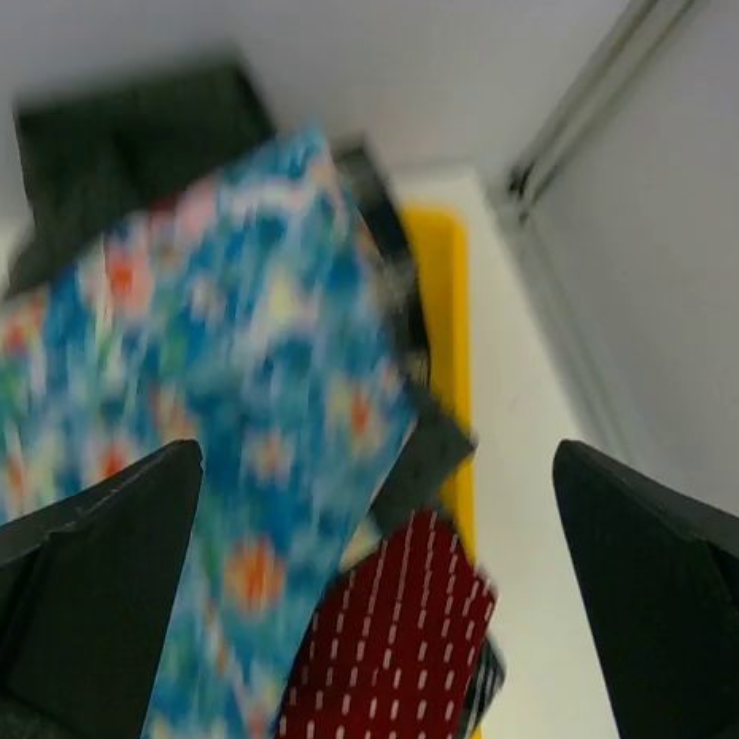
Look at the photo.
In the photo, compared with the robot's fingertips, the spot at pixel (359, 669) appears lower.
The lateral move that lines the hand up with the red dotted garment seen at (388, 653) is 0.4 cm right.
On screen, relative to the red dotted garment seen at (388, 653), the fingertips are higher.
